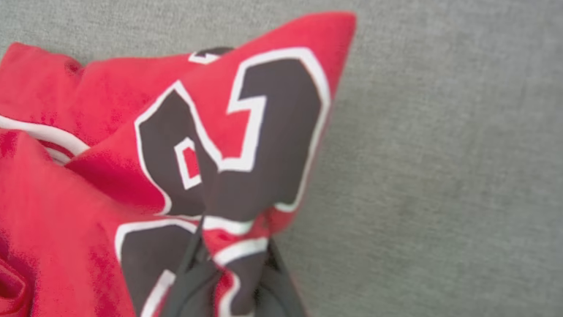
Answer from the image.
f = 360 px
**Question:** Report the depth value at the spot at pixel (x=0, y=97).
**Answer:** Estimated at 0.179 metres.

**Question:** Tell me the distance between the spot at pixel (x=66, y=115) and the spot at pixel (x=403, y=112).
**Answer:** ~0.158 metres

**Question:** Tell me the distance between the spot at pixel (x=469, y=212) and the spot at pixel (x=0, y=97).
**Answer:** It's about 0.239 metres.

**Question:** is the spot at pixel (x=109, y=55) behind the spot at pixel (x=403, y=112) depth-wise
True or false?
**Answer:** True.

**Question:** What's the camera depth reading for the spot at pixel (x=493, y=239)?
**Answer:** 0.150 metres or so.

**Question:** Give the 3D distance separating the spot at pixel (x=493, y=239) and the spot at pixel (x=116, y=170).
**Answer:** It comes to 0.157 metres.

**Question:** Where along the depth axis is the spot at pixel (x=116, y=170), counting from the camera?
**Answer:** Looks like 0.146 metres.

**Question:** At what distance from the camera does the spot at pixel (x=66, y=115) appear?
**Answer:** I'd estimate 0.166 metres.

